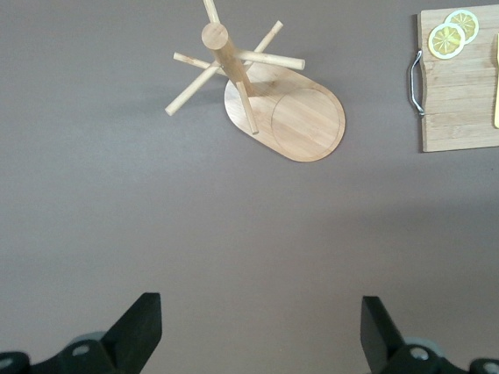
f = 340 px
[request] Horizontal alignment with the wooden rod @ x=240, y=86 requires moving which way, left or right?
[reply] left
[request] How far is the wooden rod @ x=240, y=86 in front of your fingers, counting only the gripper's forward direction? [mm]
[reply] 310
